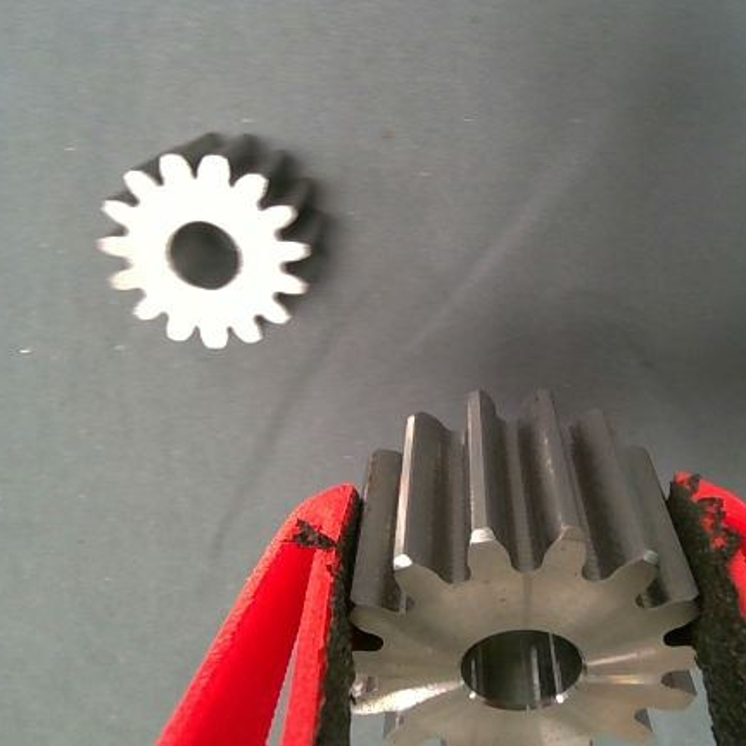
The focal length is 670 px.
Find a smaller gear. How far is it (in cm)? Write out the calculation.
Pixel: (206, 252)
Opposite edges: (167, 153), (249, 343)
Span in pixels = sqrt((249 - 167)**2 + (343 - 153)**2) = 207 px
Actual span ~ 4.3 cm
Distance from the camera = focal length * actual span / span in pixels = 670 * 4.3 / 207 = 13.9 cm
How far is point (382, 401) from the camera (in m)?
0.181
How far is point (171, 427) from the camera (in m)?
0.183
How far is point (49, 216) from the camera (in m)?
0.157
